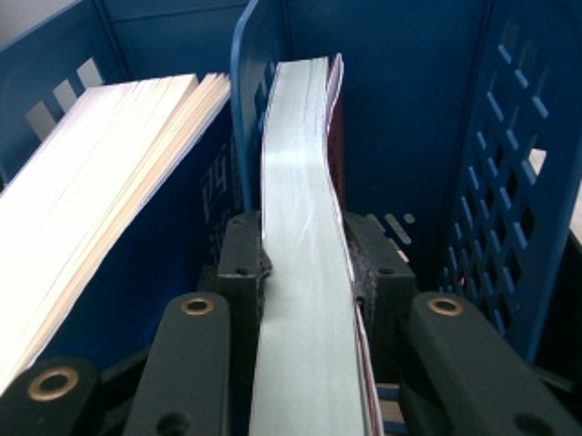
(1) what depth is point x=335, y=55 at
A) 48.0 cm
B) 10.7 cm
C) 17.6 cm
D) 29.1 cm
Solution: C)
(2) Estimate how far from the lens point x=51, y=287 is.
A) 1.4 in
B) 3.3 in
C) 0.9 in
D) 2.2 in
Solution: B)
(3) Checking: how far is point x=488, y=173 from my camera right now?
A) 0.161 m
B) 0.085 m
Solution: A)
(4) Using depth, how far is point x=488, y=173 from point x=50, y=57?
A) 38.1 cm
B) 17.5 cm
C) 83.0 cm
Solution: B)
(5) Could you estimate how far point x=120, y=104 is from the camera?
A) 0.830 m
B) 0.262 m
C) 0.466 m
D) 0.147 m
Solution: D)
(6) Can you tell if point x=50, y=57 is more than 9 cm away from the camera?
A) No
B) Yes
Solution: B)
